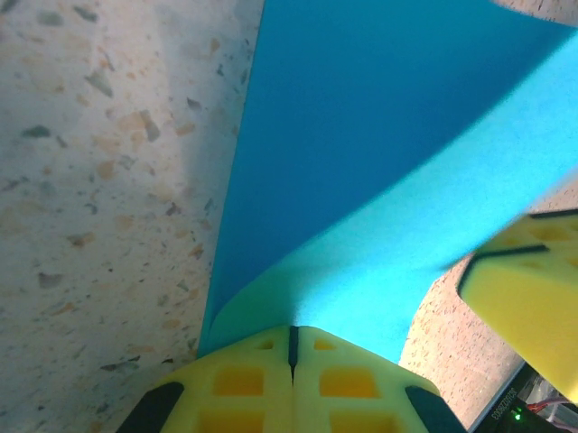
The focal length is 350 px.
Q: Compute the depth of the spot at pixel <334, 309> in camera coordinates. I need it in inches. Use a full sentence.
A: The camera is separated from the spot at pixel <334, 309> by 3.9in.
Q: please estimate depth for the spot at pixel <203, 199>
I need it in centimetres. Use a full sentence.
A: Along the camera's viewing axis, the spot at pixel <203, 199> is 6.4cm out.
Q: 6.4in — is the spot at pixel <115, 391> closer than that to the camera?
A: yes
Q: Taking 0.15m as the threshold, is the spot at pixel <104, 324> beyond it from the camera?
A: no
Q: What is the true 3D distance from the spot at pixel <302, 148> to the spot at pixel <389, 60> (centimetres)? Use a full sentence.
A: The distance of the spot at pixel <302, 148> from the spot at pixel <389, 60> is about 2.9cm.
